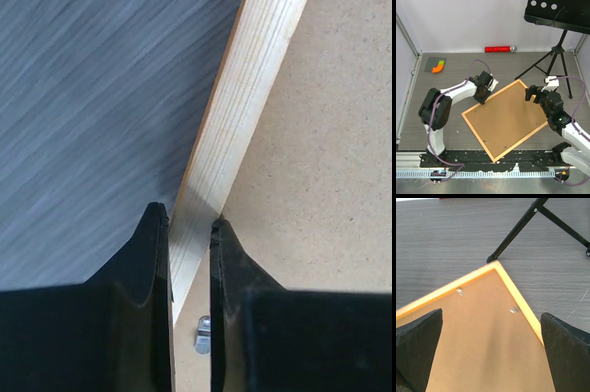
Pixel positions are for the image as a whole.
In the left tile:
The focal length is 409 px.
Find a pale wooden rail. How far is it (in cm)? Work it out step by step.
Position in the image: (258, 51)
Edges: (203, 118), (251, 137)
Size in the image = √((251 - 203)² + (137 - 118)²) = 52 px
Actual size ≈ 1.6 cm
Depth = focal length × actual size / size in the image = 409 × 1.6 / 52 = 12.6 cm
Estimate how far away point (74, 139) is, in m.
0.148
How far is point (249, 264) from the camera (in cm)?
9.7
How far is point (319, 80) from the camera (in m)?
0.124
